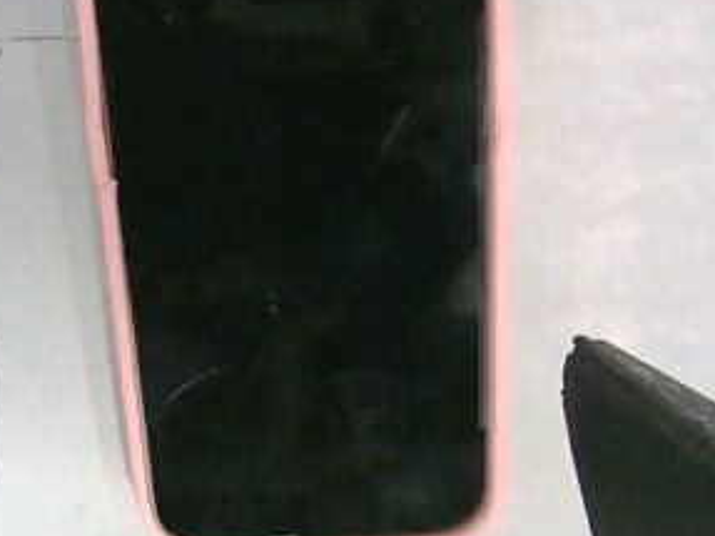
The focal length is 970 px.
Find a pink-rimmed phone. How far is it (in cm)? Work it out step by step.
Location: (287, 158)
Edges: (93, 176), (511, 145)
Size in the image = √((511 − 93)² + (176 − 145)²) = 419 px
Real size ≈ 7.7 cm
Distance from the camera = focal length × real size ÷ size in the image = 970 × 7.7 ÷ 419 = 17.8 cm
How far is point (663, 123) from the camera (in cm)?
18.5
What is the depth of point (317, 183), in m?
0.179
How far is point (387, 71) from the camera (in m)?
0.174
